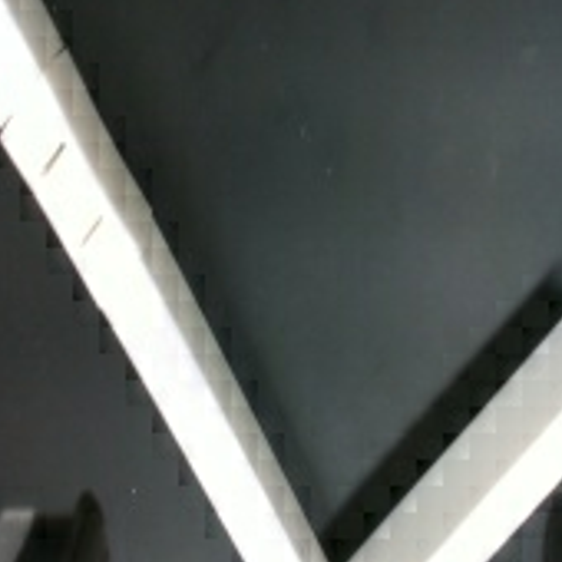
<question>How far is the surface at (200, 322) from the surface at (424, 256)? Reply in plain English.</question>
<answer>The surface at (200, 322) and the surface at (424, 256) sit about 10.7 centimeters from each other.</answer>
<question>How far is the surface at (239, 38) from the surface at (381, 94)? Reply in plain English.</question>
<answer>The surface at (239, 38) and the surface at (381, 94) sit about 6.4 centimeters from each other.</answer>
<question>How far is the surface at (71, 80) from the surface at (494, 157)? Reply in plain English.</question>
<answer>The surface at (71, 80) and the surface at (494, 157) sit about 18.4 centimeters from each other.</answer>
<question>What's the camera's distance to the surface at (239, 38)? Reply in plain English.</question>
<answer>The distance between the lens and the surface at (239, 38) is 21.8 centimeters.</answer>
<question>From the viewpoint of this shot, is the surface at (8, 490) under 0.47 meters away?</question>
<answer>yes</answer>
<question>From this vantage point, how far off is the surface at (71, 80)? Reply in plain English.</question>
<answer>Relative to the camera, the surface at (71, 80) sits at a depth of 20.6 centimeters.</answer>
